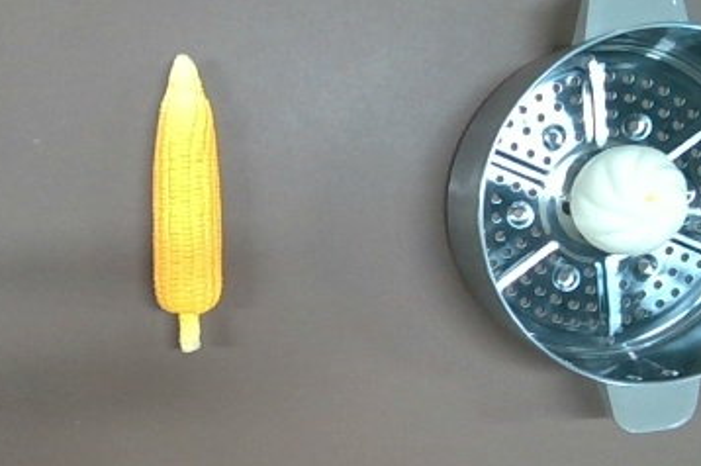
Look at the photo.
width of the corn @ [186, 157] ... 47 mm
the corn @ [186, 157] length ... 210 mm
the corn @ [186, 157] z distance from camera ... 522 mm
